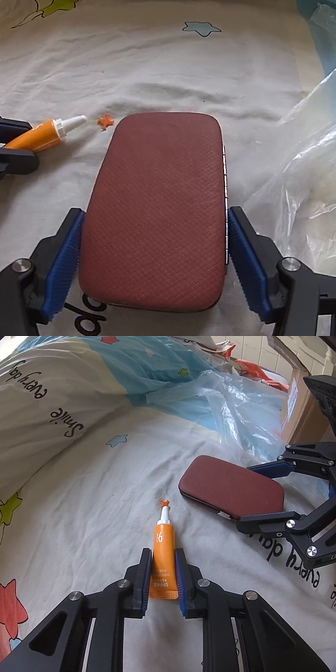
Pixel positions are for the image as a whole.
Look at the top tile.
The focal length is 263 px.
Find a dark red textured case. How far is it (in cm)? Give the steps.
Pixel: (156, 213)
Endpoints: (88, 204), (226, 216)
Span in the image = √((226 − 88)² + (216 − 204)²) = 139 px
Physical span ≈ 6.1 cm
Depth = focal length × physical span ÷ span in the image = 263 × 6.1 ÷ 139 = 11.5 cm
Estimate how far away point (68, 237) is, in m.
0.093
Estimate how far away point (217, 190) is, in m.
0.113
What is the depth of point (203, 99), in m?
0.173
